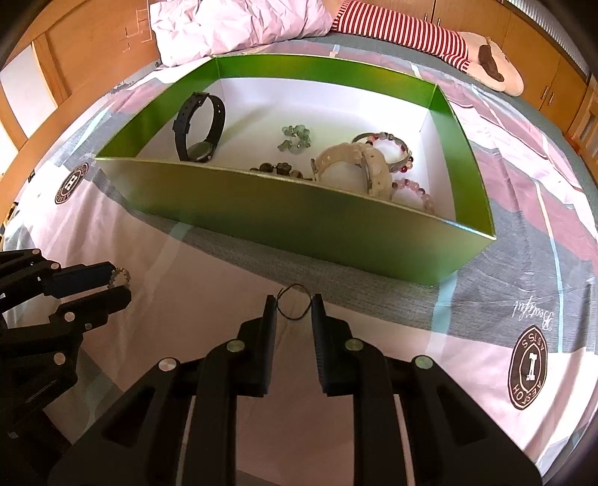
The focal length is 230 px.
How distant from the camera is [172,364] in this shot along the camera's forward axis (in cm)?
6.5

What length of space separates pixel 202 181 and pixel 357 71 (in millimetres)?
212

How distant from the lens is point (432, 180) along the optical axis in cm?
18.4

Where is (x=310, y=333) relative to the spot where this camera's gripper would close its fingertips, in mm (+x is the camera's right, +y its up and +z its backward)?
(8, -19, -6)

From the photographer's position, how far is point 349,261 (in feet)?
0.481

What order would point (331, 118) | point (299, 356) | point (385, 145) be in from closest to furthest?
point (299, 356) < point (385, 145) < point (331, 118)

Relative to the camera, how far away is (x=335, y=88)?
8.69 inches

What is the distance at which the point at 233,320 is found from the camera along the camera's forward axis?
0.139 meters

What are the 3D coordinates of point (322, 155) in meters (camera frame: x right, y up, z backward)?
(0.022, 0.072, -0.179)

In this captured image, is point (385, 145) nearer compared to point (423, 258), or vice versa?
point (423, 258)

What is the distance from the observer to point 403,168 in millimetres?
196

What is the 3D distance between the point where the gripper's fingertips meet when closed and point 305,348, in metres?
0.028

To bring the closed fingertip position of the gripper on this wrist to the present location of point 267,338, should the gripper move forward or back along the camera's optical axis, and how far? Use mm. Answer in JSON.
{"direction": "back", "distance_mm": 44}

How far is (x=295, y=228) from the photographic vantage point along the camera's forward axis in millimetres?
130

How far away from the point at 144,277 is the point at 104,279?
35 millimetres

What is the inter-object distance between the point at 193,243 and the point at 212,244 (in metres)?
0.016

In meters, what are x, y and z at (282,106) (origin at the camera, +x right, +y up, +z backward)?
(-0.016, 0.174, -0.255)

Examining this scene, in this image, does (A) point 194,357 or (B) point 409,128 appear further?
(B) point 409,128

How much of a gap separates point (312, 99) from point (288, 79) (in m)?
0.040

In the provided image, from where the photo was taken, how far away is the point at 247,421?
0.108 m

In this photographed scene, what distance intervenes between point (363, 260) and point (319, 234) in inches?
1.36

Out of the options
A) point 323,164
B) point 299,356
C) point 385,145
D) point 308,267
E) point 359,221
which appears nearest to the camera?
point 359,221

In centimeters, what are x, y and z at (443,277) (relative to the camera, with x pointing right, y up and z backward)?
(9.8, -2.2, -12.8)

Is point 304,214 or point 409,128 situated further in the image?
point 409,128

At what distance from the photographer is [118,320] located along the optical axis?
0.135m

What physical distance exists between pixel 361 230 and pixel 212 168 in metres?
0.080

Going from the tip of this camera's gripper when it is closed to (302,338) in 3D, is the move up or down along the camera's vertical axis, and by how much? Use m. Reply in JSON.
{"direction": "down", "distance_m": 0.022}
